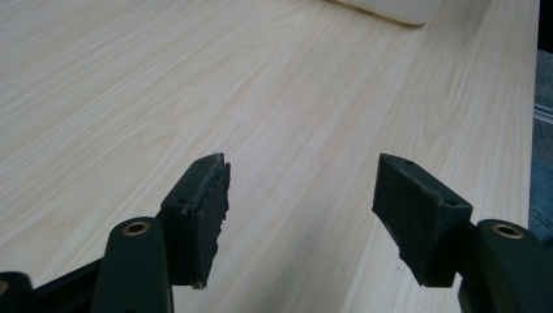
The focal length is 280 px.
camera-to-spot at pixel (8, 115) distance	8.5 in
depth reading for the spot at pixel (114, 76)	9.6 in
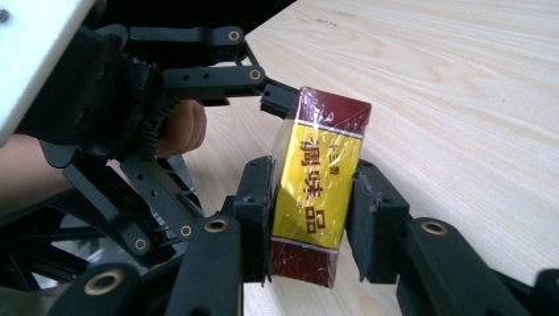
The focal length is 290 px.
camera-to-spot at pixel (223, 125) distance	13.6 in
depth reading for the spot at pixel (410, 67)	10.7 in
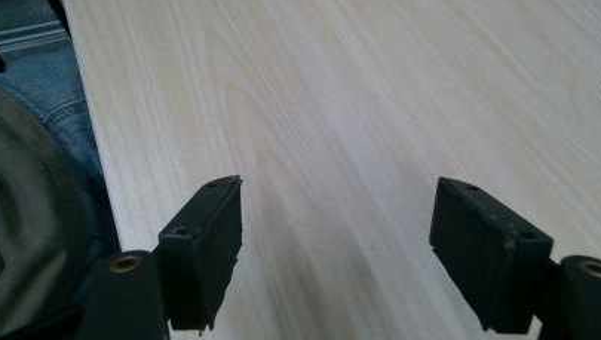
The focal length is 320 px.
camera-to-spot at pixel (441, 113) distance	6.6 in
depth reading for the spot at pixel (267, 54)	7.1 in
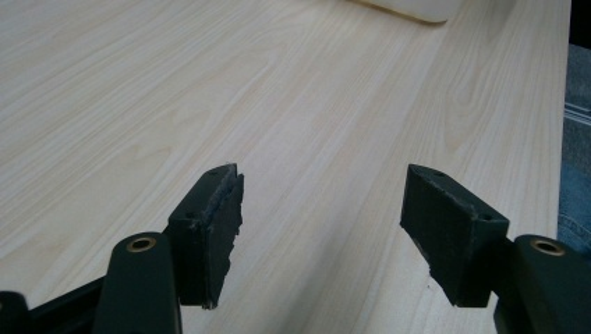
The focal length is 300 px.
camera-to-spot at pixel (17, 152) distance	7.9 in
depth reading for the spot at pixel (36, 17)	11.5 in
